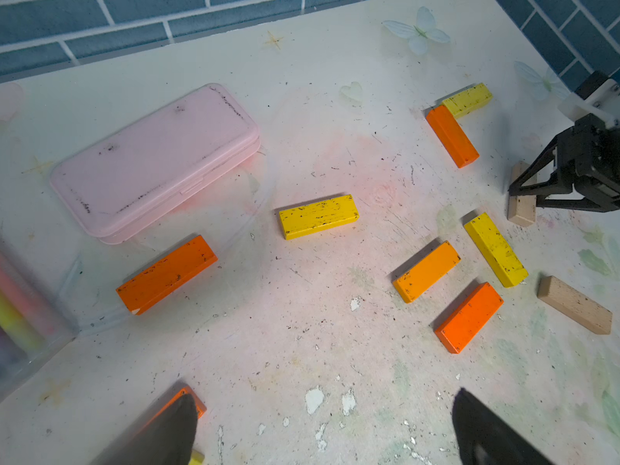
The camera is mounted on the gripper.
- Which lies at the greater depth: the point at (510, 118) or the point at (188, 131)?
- the point at (510, 118)
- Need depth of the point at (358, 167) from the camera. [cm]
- 34.1 centimeters
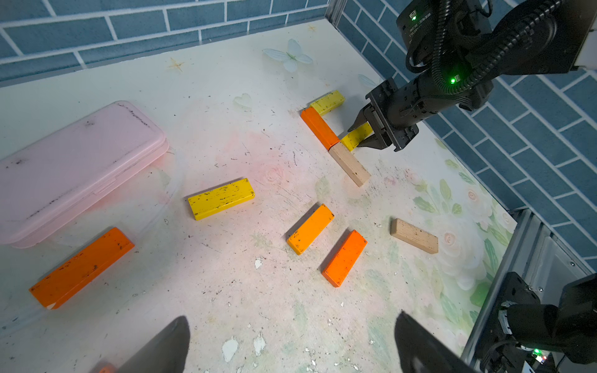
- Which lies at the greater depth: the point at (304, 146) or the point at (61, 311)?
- the point at (304, 146)
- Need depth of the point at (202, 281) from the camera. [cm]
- 26.8 centimeters
